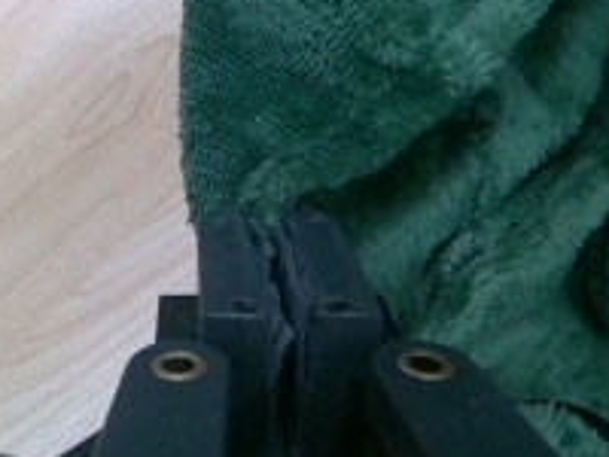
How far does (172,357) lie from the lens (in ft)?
0.236

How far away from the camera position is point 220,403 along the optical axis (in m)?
0.066

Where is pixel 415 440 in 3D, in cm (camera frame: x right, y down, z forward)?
(1.0, 1.9, 6.3)

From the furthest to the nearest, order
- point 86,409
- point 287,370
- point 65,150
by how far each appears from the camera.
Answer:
point 65,150
point 86,409
point 287,370

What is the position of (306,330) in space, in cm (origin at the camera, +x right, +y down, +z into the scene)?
(0.0, 1.2, 8.1)

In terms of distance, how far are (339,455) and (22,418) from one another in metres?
0.151

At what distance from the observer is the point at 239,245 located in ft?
0.304

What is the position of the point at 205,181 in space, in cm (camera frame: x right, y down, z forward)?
(-1.6, -0.8, 10.5)

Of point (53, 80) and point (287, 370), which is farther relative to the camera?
point (53, 80)

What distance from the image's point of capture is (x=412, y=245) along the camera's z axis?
124 mm

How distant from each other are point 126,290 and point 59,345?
28 millimetres

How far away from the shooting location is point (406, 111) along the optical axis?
100 millimetres

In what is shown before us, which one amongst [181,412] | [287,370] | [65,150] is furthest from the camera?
[65,150]

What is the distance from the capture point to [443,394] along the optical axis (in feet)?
0.229

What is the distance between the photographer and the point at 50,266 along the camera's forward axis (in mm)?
219

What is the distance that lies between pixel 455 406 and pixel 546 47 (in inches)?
4.14

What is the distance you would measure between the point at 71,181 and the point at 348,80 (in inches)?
6.38

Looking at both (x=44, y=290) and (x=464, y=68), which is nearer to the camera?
(x=464, y=68)

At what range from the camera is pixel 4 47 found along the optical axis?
25.5 cm

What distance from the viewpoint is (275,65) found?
100 mm

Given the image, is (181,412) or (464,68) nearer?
(181,412)

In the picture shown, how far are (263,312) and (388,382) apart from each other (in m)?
0.017

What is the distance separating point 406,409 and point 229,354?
0.022m
